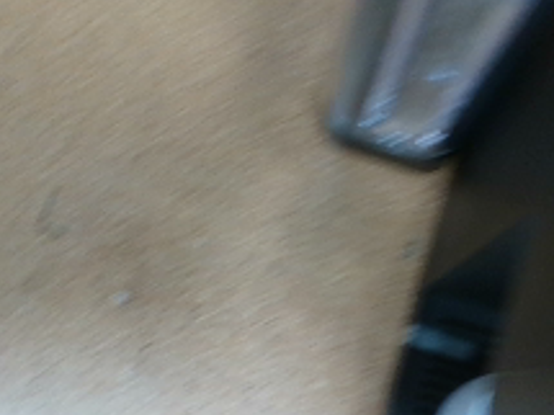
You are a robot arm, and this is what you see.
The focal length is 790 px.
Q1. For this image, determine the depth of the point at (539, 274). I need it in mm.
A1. 203

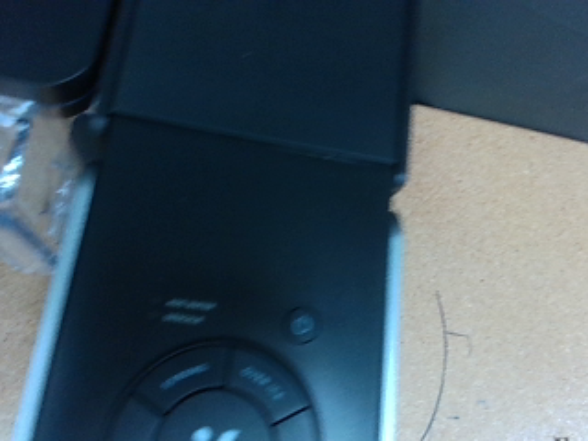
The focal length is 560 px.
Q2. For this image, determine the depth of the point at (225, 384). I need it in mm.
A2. 184

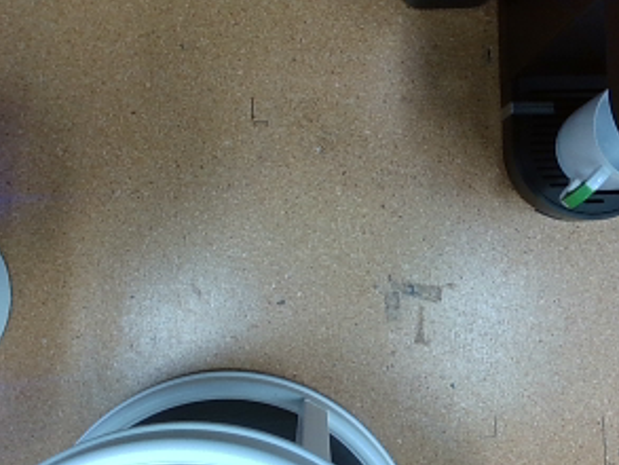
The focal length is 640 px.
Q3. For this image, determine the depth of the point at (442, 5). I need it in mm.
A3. 511

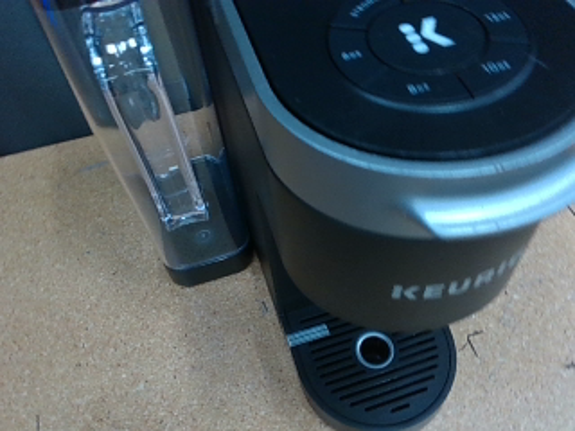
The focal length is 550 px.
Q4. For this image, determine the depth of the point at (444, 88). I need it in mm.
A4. 168

